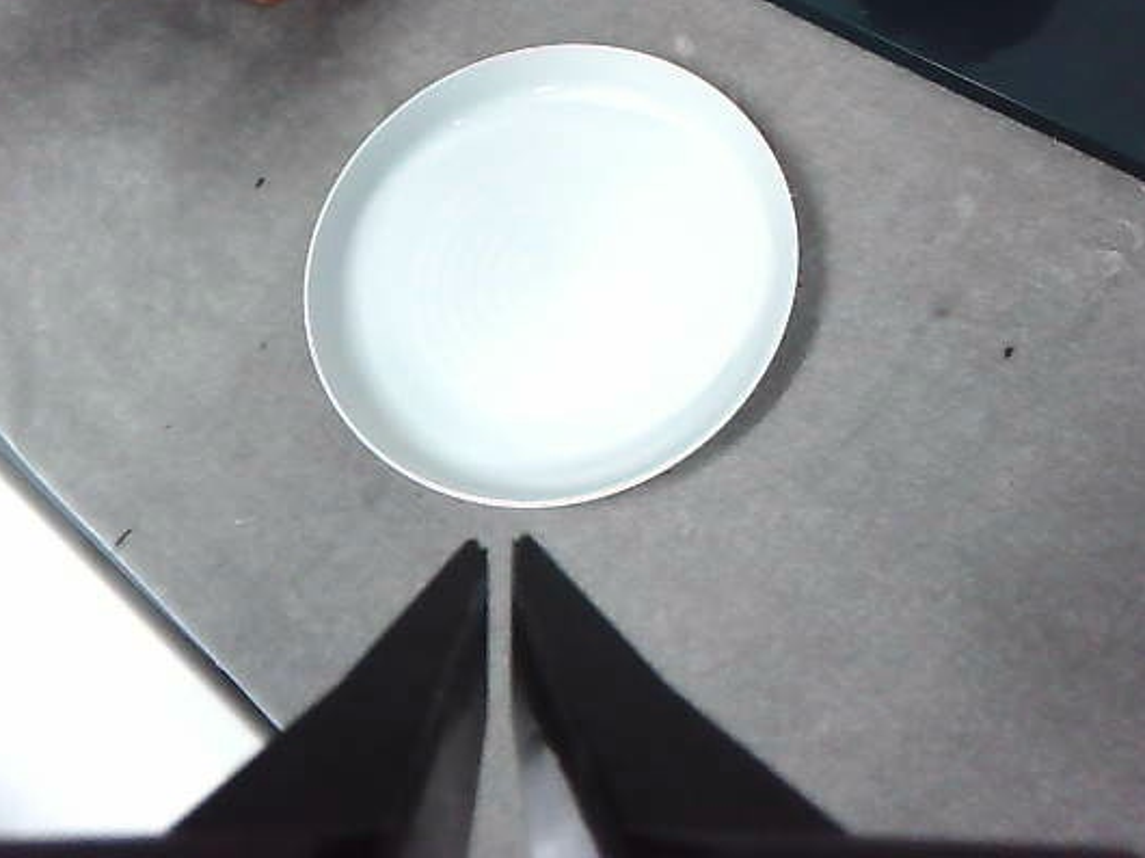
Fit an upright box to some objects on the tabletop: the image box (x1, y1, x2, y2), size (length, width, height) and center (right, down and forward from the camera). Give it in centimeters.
white plate: [305, 45, 797, 508], [17.9, 17.8, 1.5], [-1.2, -6.2, 36.6] cm

